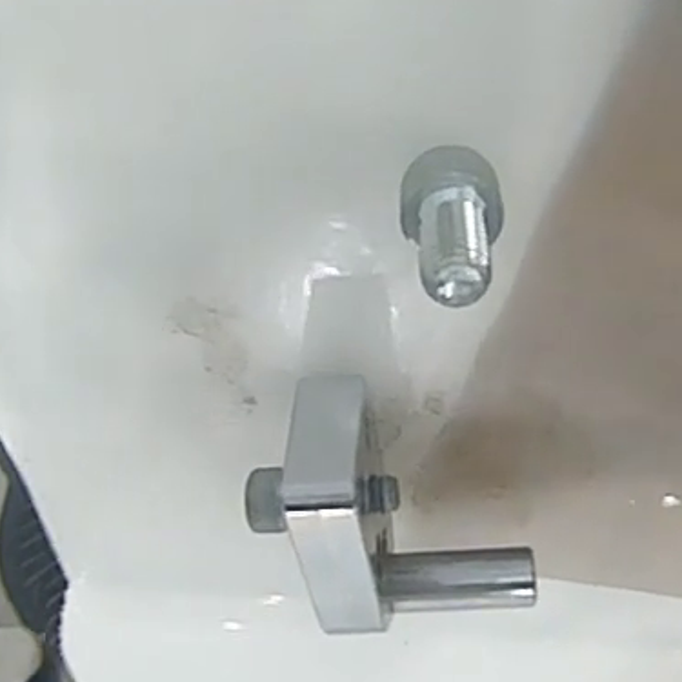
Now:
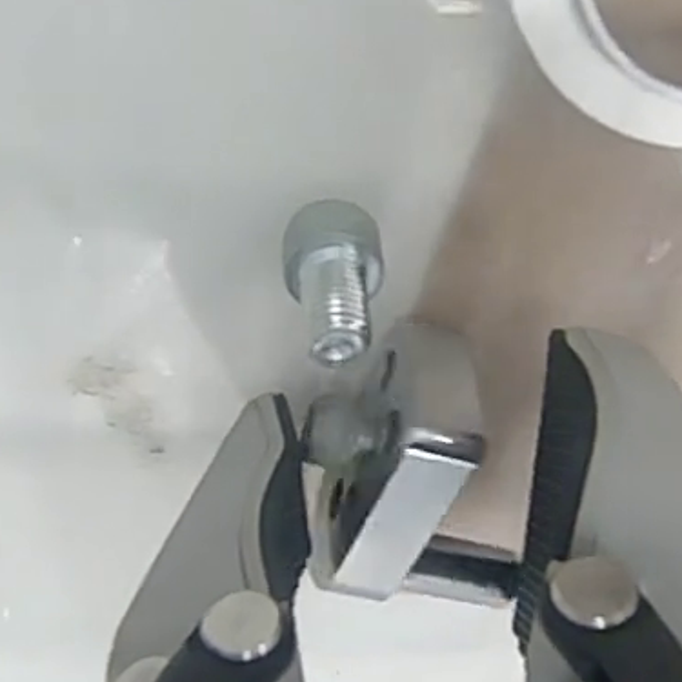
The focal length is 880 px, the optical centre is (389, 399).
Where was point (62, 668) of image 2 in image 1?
[141, 617]
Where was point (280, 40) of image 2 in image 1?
out of view
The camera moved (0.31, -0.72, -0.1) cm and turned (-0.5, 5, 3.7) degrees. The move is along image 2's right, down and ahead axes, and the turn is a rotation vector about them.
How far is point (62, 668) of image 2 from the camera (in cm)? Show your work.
In image 1: (141, 617)
Lens distortion: too large to triangulate
Depth: about 16.6 cm
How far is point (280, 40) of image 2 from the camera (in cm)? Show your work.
In image 1: out of view, so can't triangulate
Depth: about 9.2 cm
